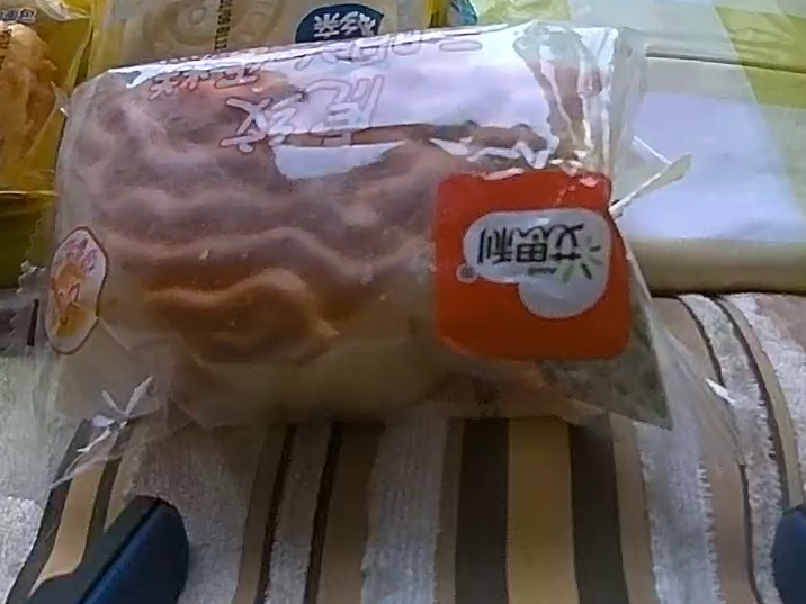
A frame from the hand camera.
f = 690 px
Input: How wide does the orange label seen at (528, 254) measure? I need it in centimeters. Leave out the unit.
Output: 2.6
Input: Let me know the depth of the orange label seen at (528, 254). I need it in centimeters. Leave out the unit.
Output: 9.3
